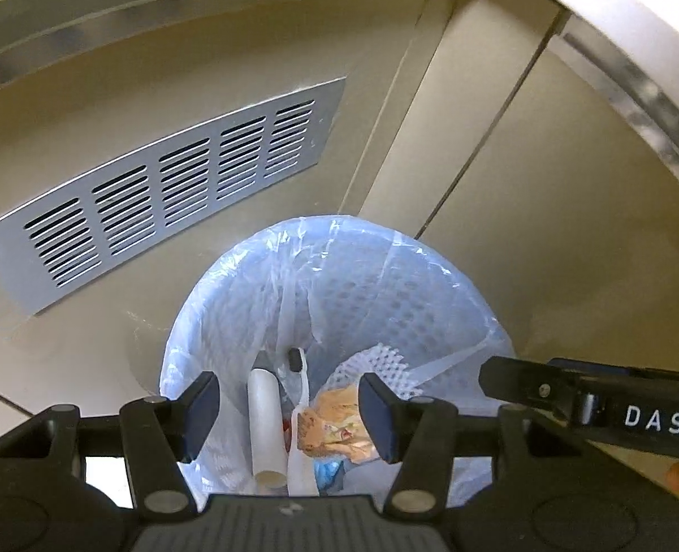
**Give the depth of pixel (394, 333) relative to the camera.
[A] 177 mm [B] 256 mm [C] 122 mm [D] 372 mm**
D

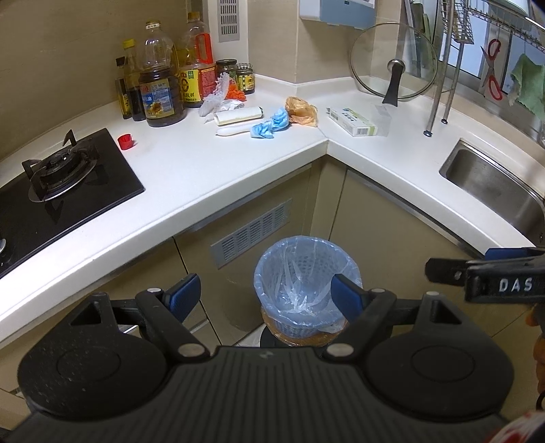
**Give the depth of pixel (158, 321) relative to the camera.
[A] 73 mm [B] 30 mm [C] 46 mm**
A

